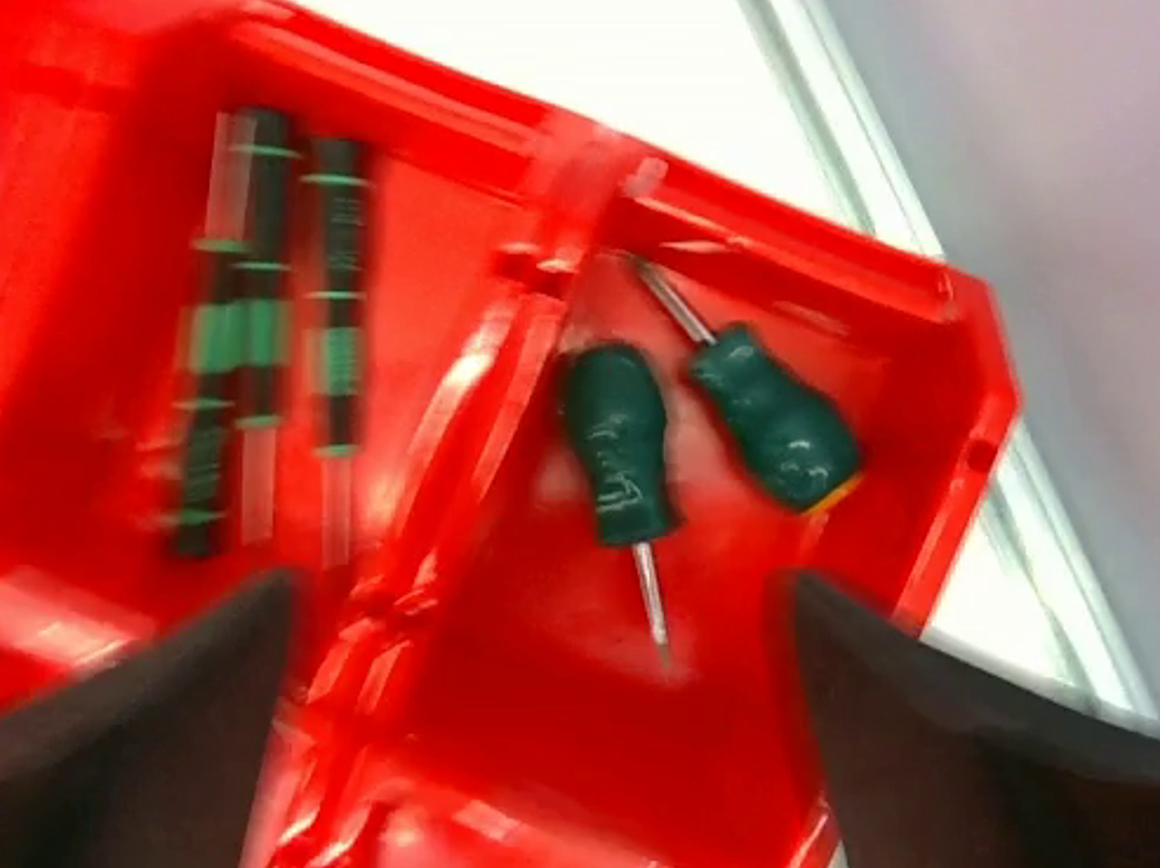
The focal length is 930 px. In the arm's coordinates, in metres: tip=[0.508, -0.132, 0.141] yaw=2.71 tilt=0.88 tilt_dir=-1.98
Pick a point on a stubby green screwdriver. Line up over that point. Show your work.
Stubby green screwdriver: at (612, 396)
Going straight down, the gripper lands at: (551, 539)
Gap right in the picture ≈ 0.020 m
Gap up in the picture ≈ 0.043 m
Picture right, in the arm's axes = (cos(yaw), sin(yaw)) = (cos(2.71), sin(2.71)) = (-0.908, 0.418)
Picture up, in the arm's axes = (-sin(yaw), cos(yaw)) = (-0.418, -0.908)
Move = gap right × picture right + gap up × picture up = 0.020 × (-0.908, 0.418) + 0.043 × (-0.418, -0.908) = (-0.036, -0.031) m
New position = tip + move = (0.508, -0.132) + (-0.036, -0.031) = (0.472, -0.163) m
Distance to move = √((-0.036)² + (-0.031)²) = 0.048 m
Lined up to begin with (within 0.02 m)? 0.048 ≥ 0.02, so no
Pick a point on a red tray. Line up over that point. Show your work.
Red tray: at (514, 812)
Going straight down, the gripper lands at: (551, 539)
Gap right in the picture ≈ -0.008 m
Gap up in the picture ≈ -0.060 m
Picture right, in the arm's axes = (cos(yaw), sin(yaw)) = (cos(2.71), sin(2.71)) = (-0.908, 0.418)
Picture up, in the arm's axes = (-sin(yaw), cos(yaw)) = (-0.418, -0.908)
Move = gap right × picture right + gap up × picture up = -0.008 × (-0.908, 0.418) + (-0.060) × (-0.418, -0.908) = (0.032, 0.051) m
New position = tip + move = (0.508, -0.132) + (0.032, 0.051) = (0.540, -0.081) m
Distance to move = √(0.032² + 0.051²) = 0.060 m
Lined up to begin with (within 0.02 m)? 0.060 ≥ 0.02, so no
